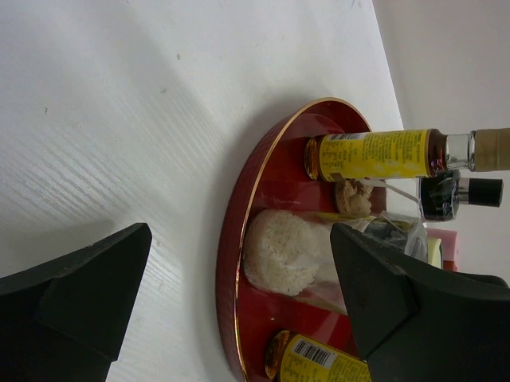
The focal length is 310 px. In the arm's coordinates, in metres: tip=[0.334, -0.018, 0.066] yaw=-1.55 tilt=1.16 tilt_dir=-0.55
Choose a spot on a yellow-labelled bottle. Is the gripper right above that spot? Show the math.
Yellow-labelled bottle: pixel (296, 358)
Going straight down, the gripper lands at: (170, 224)
Gap right in the image ~ 0.097 m
Gap up in the image ~ -0.110 m
Image right, in the arm's axes = (cos(yaw), sin(yaw)) = (cos(-1.55), sin(-1.55)) = (0.021, -1.000)
Image up, in the arm's axes = (-sin(yaw), cos(yaw)) = (1.000, 0.021)
Move = gap right * image right + gap up * image up = 0.097 * (0.021, -1.000) + (-0.110) * (1.000, 0.021) = (-0.108, -0.099) m
New position = tip + move = (0.334, -0.018) + (-0.108, -0.099) = (0.226, -0.117) m
Length of the move = sqrt((-0.108)**2 + (-0.099)**2) = 0.147 m
Lined up (within 0.02 m)? 0.147 >= 0.02, so no
